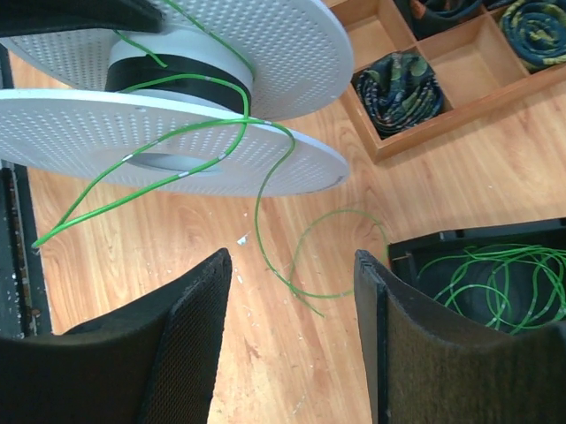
[request] If the robot kept only the left half of the image, would the part of the wooden divided tray @ <485, 79> still be visible?
[reply] no
[request] Imagine wiping the image blank with a sideways stroke beginning at the left border. Does the wooden divided tray @ <485, 79> vanish ahead of the centre point?
[reply] no
